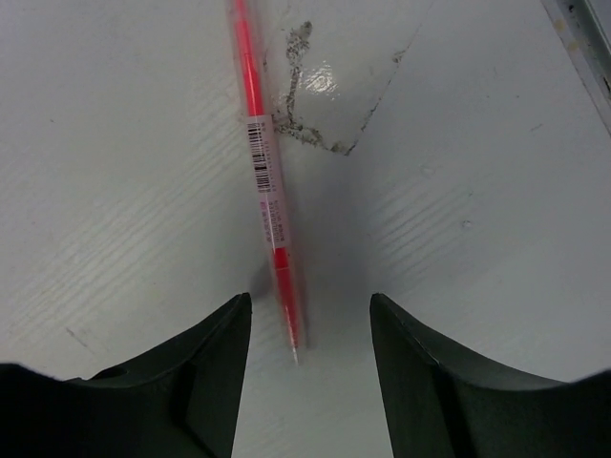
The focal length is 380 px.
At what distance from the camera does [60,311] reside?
156 millimetres

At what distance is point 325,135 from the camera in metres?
0.14

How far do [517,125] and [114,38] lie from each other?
149mm

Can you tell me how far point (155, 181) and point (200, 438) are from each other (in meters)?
0.10

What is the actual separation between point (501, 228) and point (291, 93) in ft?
0.32

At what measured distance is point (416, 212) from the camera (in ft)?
0.48

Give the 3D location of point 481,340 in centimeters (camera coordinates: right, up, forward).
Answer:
(7.4, -4.6, 16.4)

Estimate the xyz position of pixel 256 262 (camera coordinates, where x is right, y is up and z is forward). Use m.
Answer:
(-0.023, -0.011, 0.152)

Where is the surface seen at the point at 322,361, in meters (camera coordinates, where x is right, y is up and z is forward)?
(0.004, -0.055, 0.165)

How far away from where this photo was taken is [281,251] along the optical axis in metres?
0.15

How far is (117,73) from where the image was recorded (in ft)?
0.43

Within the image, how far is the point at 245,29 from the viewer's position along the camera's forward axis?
0.13 meters

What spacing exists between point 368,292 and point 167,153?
3.78 inches

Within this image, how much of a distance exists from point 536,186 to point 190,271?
142 mm

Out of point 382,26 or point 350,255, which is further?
point 350,255

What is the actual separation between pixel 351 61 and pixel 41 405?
129 mm

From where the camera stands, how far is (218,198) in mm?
145

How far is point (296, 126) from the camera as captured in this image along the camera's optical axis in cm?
13.8

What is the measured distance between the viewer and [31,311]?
15.6cm

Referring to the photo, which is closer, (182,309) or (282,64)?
(282,64)

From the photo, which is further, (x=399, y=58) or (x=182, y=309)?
(x=182, y=309)
